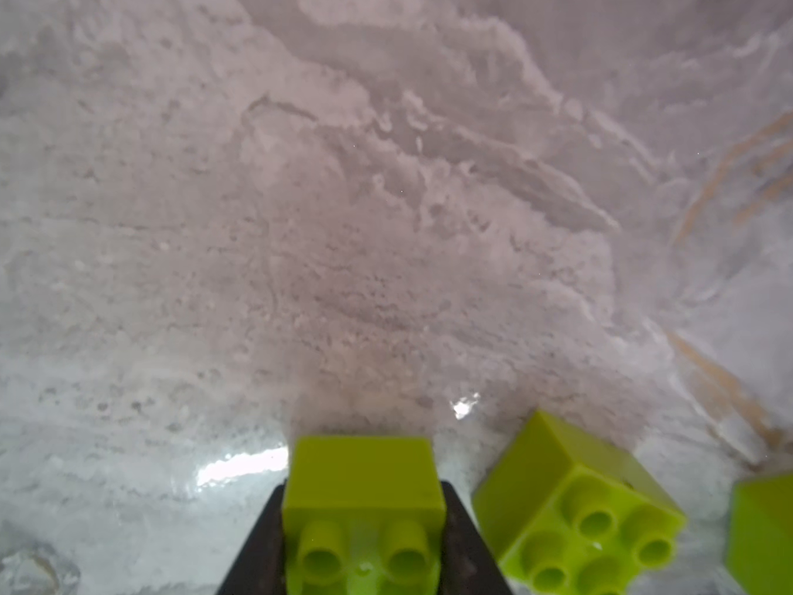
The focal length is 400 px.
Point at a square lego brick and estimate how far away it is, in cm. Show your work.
Pixel: (363, 502)
Edges: (285, 538), (441, 538)
Apparent span = 441 - 285 = 156 px
Physical span ~ 3.2 cm
Distance = focal length * physical span / apparent span = 400 * 3.2 / 156 = 8.2 cm
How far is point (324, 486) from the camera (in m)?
0.082
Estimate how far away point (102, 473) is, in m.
0.103
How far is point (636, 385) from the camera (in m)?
0.100
